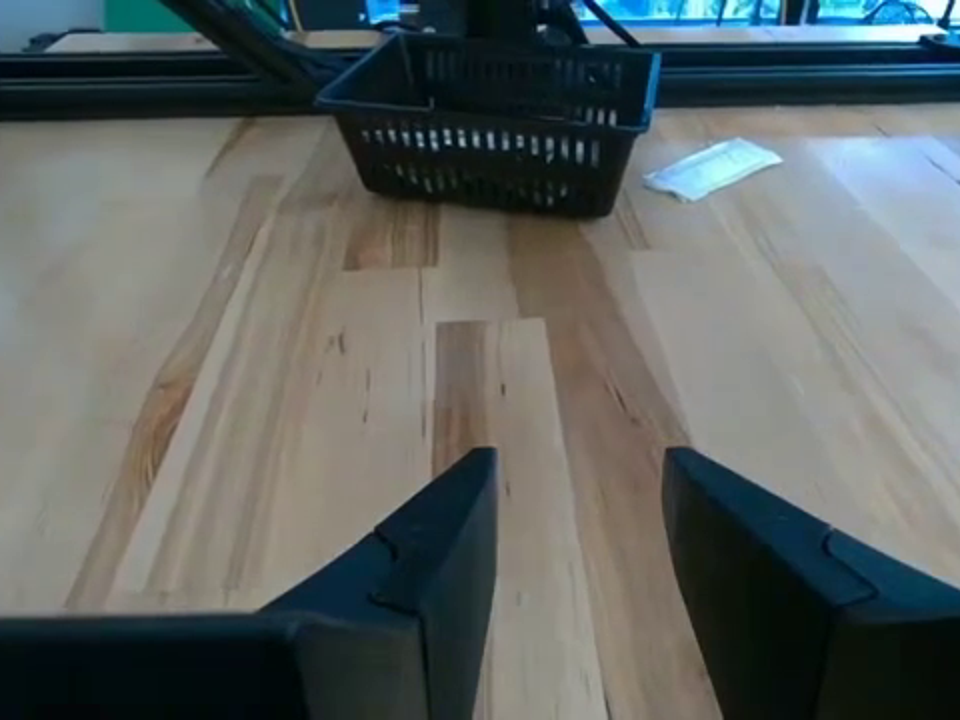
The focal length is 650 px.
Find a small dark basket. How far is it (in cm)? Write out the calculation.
Location: (487, 123)
Edges: (334, 112), (637, 135)
Size in pixels = √((637 − 334)² + (135 − 112)²) = 304 px
Physical size ≈ 14.4 cm
Depth = focal length × physical size ÷ size in pixels = 650 × 14.4 ÷ 304 = 30.8 cm
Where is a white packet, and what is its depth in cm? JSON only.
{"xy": [719, 167], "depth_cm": 37.3}
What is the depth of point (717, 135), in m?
0.41
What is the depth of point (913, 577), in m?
0.06
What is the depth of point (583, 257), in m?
0.30
